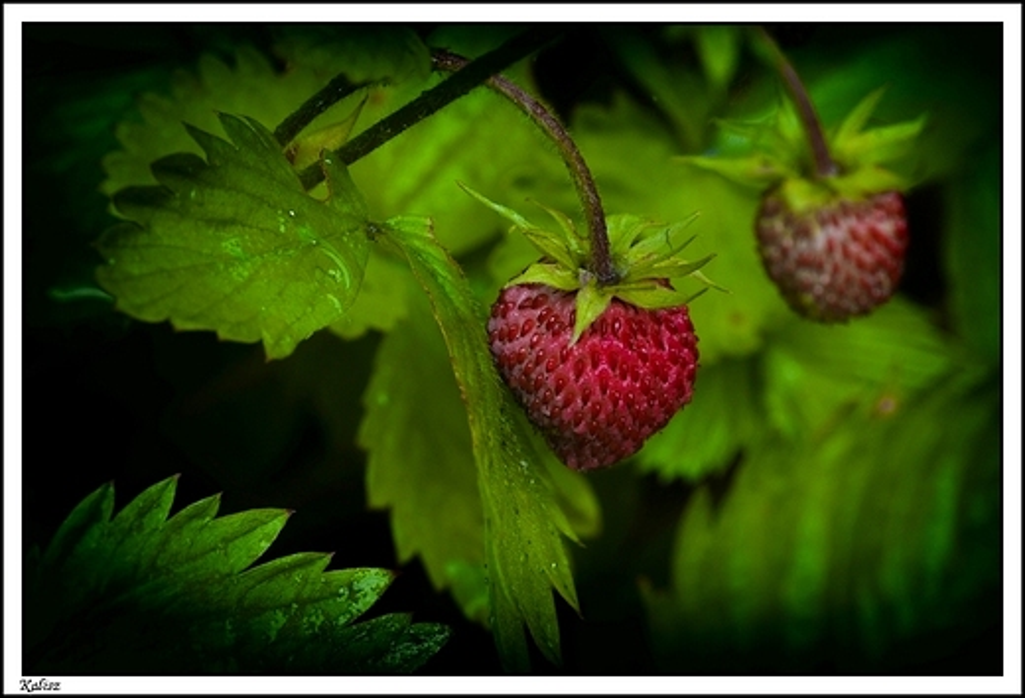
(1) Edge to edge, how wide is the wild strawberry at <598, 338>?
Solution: 1.4 centimetres
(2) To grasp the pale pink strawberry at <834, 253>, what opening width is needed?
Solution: 1.1 centimetres
